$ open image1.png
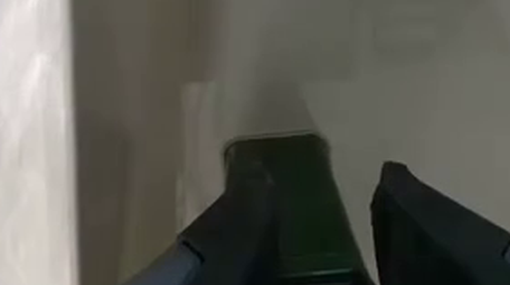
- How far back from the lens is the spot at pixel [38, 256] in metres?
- 0.201m.
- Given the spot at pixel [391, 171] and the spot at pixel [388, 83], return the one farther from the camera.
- The spot at pixel [388, 83].
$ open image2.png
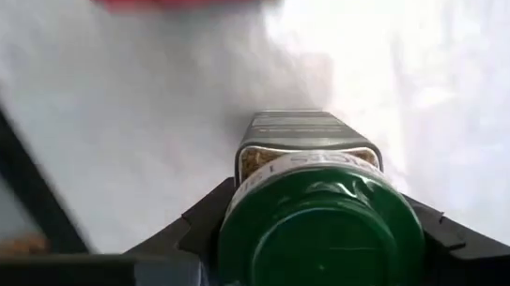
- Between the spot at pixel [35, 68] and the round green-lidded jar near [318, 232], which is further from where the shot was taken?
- The spot at pixel [35, 68].
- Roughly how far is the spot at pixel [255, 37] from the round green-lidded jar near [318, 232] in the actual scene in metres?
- 0.114m.
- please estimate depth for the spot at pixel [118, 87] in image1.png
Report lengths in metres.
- 0.179m.
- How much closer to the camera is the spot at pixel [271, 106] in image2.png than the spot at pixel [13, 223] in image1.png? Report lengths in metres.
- 0.029m.
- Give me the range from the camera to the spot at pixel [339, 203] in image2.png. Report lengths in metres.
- 0.066m.
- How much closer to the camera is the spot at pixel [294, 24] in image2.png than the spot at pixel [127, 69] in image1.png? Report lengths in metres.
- 0.025m.
